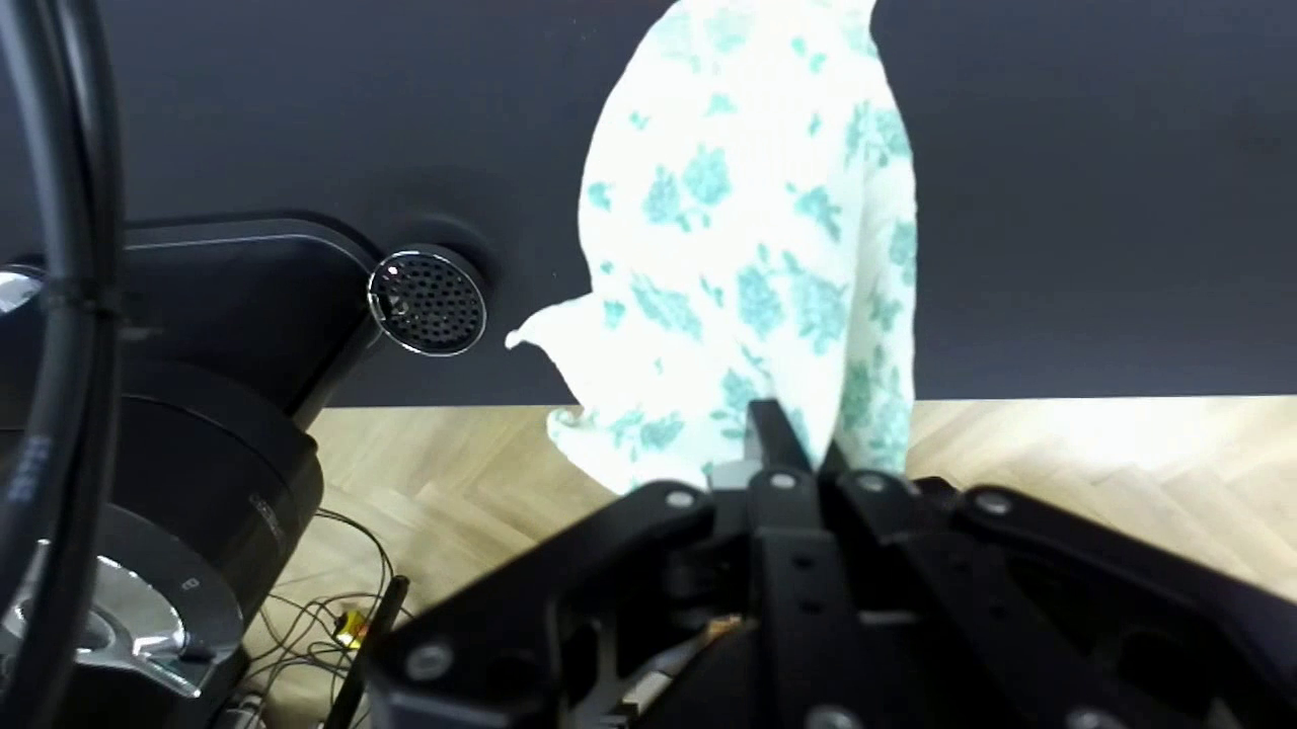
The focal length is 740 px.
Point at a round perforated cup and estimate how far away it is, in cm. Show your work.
Location: (426, 285)
Edges: (369, 301), (483, 301)
Span in pixels = 483 - 369 = 114 px
Physical span ~ 8.9 cm
Depth = focal length * physical span / span in pixels = 740 * 8.9 / 114 = 57.8 cm
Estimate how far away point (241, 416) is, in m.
0.391
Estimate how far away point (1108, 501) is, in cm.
154.8
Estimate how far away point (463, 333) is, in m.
0.571
